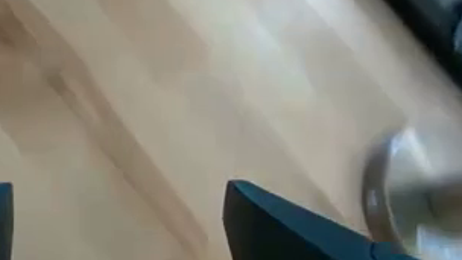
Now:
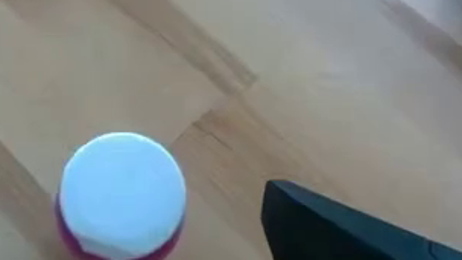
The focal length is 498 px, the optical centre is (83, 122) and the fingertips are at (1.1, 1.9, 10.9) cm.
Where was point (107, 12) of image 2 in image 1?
[96, 160]
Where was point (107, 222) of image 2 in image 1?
out of view
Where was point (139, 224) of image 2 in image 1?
out of view
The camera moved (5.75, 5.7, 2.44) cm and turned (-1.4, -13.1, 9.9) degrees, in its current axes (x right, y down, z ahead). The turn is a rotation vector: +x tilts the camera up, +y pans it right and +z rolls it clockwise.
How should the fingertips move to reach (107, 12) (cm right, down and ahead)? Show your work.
Match in image 1: (96, 160)
Lens distortion: small
Without the rotation = (96, 160) rotated by (1.4, 13.1, -9.9) degrees = (218, 136)
Disparity in y = 136 - 12 = 124 px
Pixels from centre = 136 - 122 = 14 px
Depth = (focal length * move down - pixels from centre * move ahead) / disparity = (498 * 5.7 - 14 * 2.44) / 124 = (2838.6 - 34.16) / 124 = 2804.44 / 124 = 22.6 cm
Right of the camera = (x - centre x) * depth / focal length = (107 - 83) * 22.6 / 498 = 1.1 cm
Down from the camera = (y - centre y) * depth / focal length = (12 - 122) * 22.6 / 498 = -5.0 cm
From the fingertips = (right, down, depth) - fingertips = (1.1, -5.0, 22.6) - (1.1, 1.9, 10.9) = (0.0, -6.9, 11.7) cm
Between the fingers? no
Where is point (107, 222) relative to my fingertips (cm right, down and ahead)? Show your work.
Match in image 1: out of view, so can't triangulate
Estimated depth: about 12.2 cm
Right of the camera = (x - centre x) * depth / focal length = (107 - 83) * 12.2 / 498 = 0.6 cm
Down from the camera = (y - centre y) * depth / focal length = (222 - 122) * 12.2 / 498 = 2.4 cm
From the fingertips = (right, down, depth) - fingertips = (0.6, 2.4, 12.2) - (1.1, 1.9, 10.9) = (-0.5, 0.5, 1.3) cm
Between the fingers? maybe
